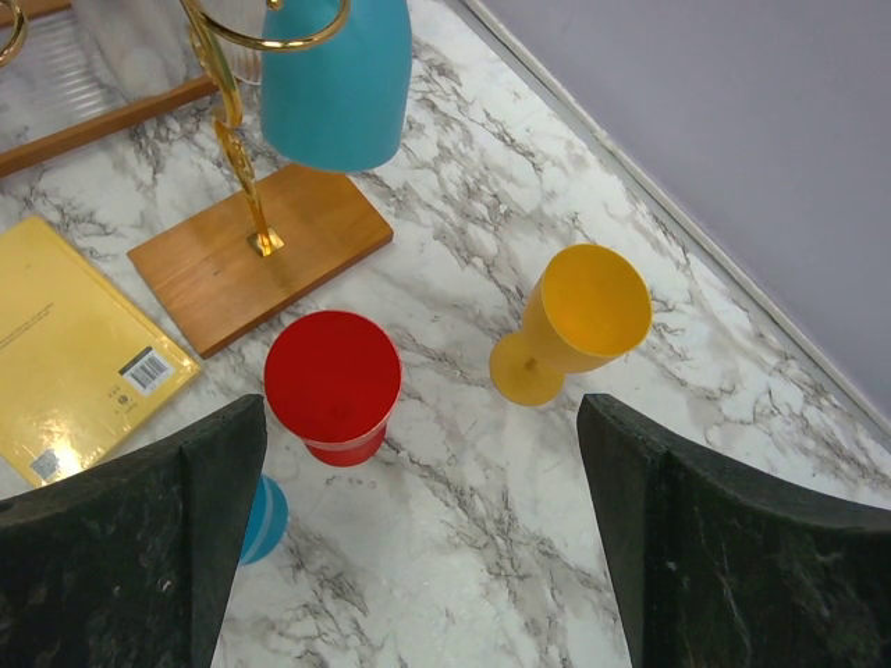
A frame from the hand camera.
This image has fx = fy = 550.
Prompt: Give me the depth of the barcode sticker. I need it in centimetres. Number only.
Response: 45.9

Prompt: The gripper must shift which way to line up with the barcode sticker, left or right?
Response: left

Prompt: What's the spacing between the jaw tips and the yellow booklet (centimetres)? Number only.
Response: 43.8

